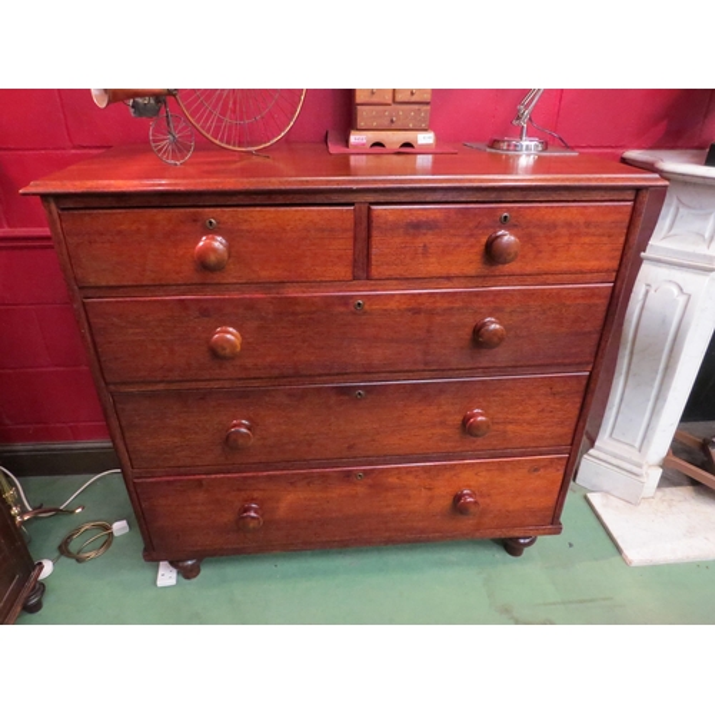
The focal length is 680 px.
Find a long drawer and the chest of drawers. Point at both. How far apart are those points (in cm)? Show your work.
Long drawer: at (348, 332), depth: about 140.2 cm
Chest of drawers: at (343, 338), depth: about 140.6 cm
Gap in the image plane: about 1.5 cm
Depth gap = 140.6 - 140.2 = 0.4 cm
Total distance = sqrt(gap in the image plane^2 + depth gap^2) = sqrt(1.5^2 + 0.4^2) = 1.6 cm
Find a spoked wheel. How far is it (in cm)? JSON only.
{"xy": [242, 115], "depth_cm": 169.3}
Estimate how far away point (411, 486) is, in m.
1.605
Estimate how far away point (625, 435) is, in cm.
191.6
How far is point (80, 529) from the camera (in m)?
1.854
